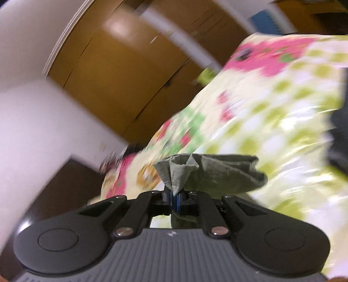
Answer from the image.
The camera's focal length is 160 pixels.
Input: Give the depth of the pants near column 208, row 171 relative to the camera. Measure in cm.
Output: 13
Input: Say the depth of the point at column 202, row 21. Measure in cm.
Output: 207
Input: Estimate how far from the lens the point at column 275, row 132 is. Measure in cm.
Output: 33
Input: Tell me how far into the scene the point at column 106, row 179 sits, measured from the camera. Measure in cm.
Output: 142
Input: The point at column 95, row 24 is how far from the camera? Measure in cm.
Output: 172
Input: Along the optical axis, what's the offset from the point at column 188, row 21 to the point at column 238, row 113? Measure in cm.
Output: -156
